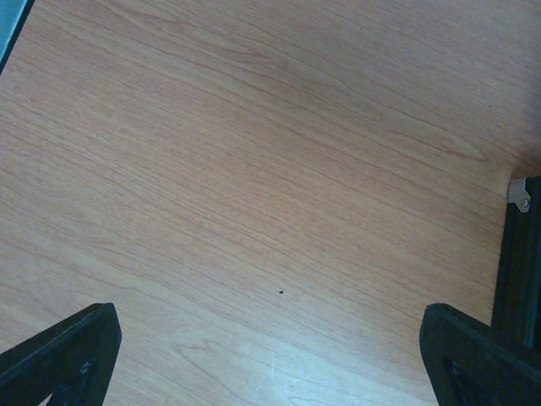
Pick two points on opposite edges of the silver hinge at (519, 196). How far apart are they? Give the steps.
True span ≈ 1.9 cm
Edges: (519, 179), (519, 210)
Apparent span = 210 − 179 = 31 px
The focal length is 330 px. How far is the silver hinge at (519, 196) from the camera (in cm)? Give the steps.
Distance = focal length × true span ÷ apparent span = 330 × 1.9 ÷ 31 = 20.2 cm
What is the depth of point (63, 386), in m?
0.076
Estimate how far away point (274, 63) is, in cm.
22.1
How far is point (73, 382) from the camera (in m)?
0.078
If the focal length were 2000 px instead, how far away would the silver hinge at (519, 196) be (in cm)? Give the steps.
Distance = focal length × true span ÷ apparent span = 2000 × 1.9 ÷ 31 = 122.6 cm
